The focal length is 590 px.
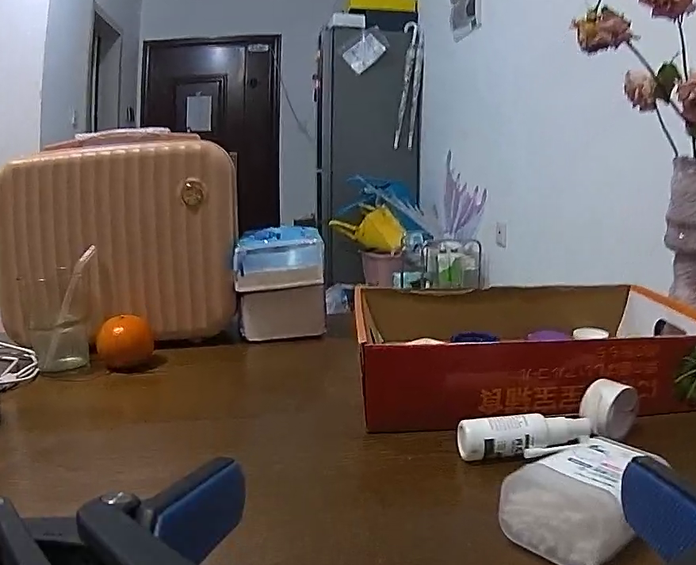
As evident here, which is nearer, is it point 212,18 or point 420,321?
point 420,321

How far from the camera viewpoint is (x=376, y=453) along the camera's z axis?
1.329 feet

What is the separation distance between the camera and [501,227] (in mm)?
2139

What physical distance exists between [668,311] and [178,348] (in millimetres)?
544

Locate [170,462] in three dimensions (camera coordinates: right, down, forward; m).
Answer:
(-0.129, 0.125, 0.396)

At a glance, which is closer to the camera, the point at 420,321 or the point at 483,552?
the point at 483,552

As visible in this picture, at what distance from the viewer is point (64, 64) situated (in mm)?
2771

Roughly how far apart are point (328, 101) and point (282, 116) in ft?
5.719

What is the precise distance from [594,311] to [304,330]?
34.2 centimetres

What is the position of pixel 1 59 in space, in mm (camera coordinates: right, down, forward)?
(-1736, -1091, 2397)

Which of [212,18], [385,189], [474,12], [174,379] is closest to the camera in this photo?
[174,379]

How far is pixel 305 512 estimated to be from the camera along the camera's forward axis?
33.1cm

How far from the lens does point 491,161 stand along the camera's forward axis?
220.0cm

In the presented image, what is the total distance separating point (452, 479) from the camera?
1.188 ft

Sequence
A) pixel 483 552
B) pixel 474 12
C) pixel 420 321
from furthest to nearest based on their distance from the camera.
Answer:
pixel 474 12 > pixel 420 321 > pixel 483 552

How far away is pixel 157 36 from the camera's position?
4.512m

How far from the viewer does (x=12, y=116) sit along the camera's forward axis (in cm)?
245.4

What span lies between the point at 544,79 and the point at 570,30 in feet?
0.711

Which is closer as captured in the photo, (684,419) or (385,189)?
(684,419)

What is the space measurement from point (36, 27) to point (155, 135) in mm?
2398

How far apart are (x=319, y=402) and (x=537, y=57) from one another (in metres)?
1.626

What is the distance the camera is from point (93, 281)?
2.067 feet

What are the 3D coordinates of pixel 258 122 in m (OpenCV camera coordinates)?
(-0.769, -1.325, 4.779)
